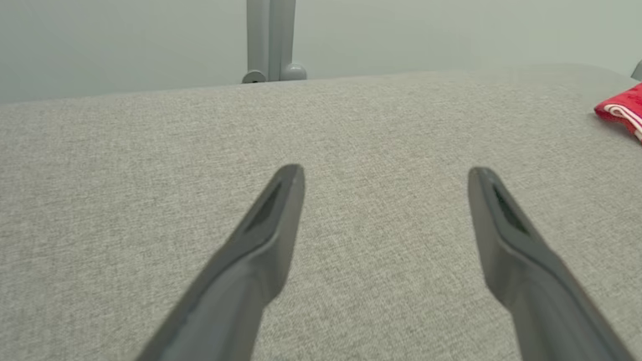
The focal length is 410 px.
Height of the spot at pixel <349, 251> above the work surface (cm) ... 0.0
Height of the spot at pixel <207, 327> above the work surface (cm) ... 8.5
